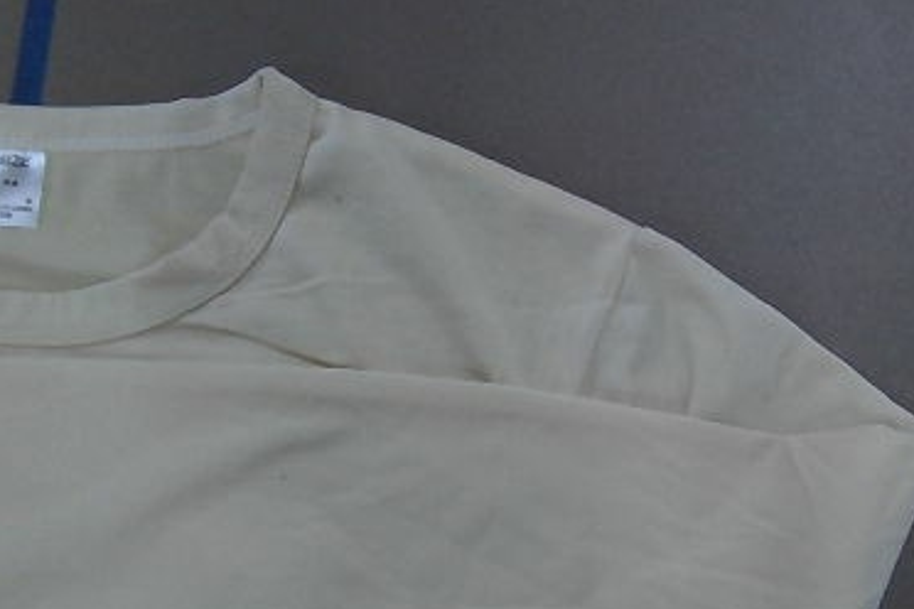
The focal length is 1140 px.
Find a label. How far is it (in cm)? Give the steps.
Location: (13, 170)
Opposite edges: (4, 223), (13, 150)
Size in the image = √((13 − 4)² + (223 − 150)²) = 74 px
Physical size ≈ 2.5 cm
Distance from the camera = focal length × physical size ÷ size in the image = 1140 × 2.5 ÷ 74 = 38.5 cm
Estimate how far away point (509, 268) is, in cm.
35.2
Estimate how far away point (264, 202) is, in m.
0.36
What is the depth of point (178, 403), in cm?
34.8
